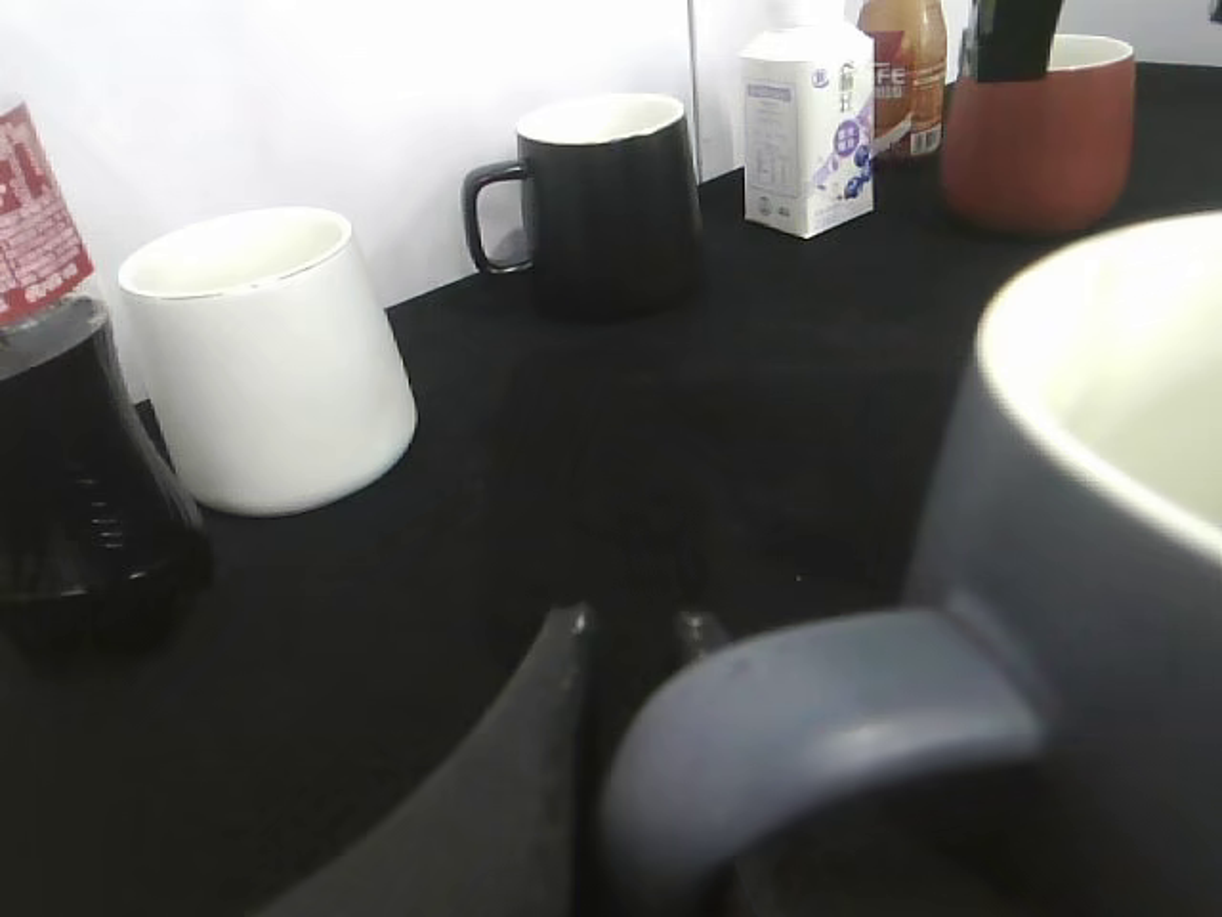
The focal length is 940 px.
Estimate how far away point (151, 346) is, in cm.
30.8
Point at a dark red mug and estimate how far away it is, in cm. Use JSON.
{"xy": [1041, 125], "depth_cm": 43.9}
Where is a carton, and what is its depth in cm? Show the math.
Location: (808, 130)
Edges: (743, 129), (873, 129)
Size in pixels = 873 − 743 = 130 px
Real size ≈ 6.7 cm
Depth = focal length × real size / size in pixels = 940 × 6.7 / 130 = 48.4 cm
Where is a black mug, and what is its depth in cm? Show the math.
Location: (602, 201)
Edges: (465, 226), (698, 195)
Size in pixels = √((698 − 465)² + (226 − 195)²) = 235 px
Real size ≈ 11.0 cm
Depth = focal length × real size / size in pixels = 940 × 11.0 / 235 = 44.0 cm
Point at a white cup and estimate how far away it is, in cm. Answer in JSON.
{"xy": [268, 363], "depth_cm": 31.0}
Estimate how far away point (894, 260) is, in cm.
46.0
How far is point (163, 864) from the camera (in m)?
0.217
